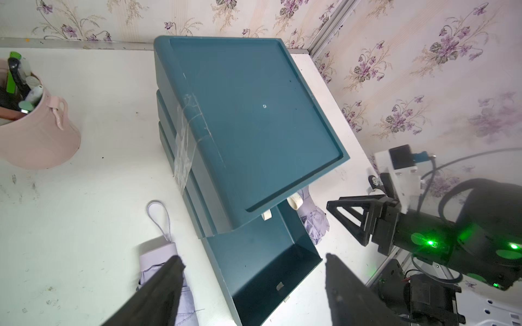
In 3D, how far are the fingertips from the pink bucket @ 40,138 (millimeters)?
339
